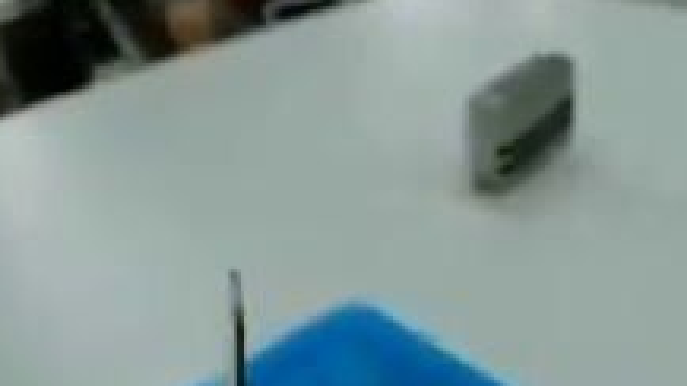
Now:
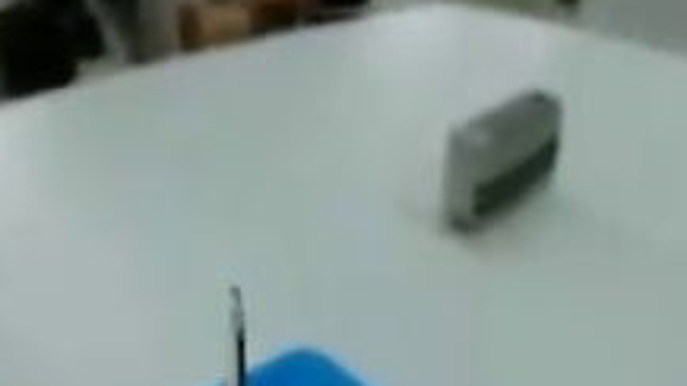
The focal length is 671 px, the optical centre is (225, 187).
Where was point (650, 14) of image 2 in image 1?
out of view
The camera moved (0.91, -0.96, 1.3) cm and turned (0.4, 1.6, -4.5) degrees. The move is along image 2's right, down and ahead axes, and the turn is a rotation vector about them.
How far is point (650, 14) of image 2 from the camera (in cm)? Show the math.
Match in image 1: out of view, so can't triangulate
Estimated depth ≈ 205.5 cm
